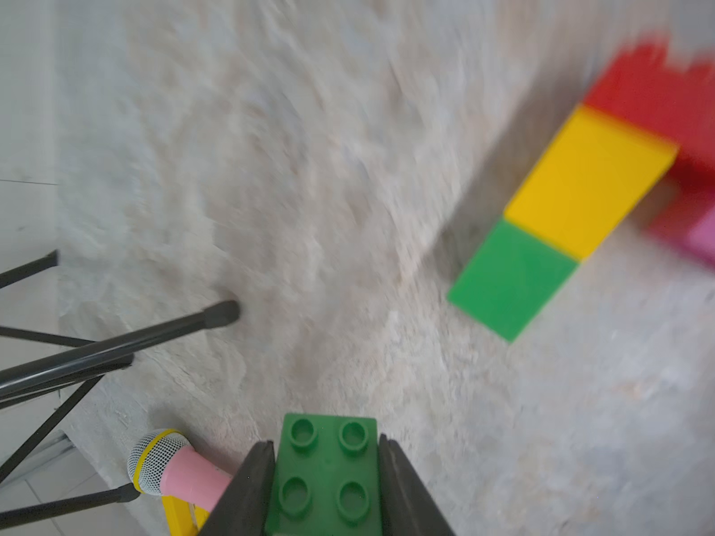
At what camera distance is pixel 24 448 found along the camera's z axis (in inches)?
9.00

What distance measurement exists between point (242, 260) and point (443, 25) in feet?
0.57

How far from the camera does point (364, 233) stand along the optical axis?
0.584ft

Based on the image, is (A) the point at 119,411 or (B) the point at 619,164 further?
(A) the point at 119,411

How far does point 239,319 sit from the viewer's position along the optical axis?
0.739 ft

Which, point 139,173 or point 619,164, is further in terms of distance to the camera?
point 139,173

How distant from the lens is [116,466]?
0.34m

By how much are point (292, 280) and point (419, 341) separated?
0.295ft

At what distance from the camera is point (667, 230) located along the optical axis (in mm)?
129

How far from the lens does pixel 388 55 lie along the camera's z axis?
0.16 m

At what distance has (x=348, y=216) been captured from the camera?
0.18m

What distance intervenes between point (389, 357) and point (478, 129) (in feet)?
0.40

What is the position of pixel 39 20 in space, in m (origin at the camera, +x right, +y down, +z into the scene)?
(-0.305, -0.223, 0.267)

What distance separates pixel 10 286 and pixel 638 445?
22.23 inches

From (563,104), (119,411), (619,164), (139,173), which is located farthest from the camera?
(119,411)

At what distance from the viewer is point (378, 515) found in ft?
0.23

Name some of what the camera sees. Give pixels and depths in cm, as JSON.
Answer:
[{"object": "green brick", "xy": [329, 469], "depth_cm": 7.5}]

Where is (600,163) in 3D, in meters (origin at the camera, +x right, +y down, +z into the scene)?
(0.083, -0.034, 0.115)
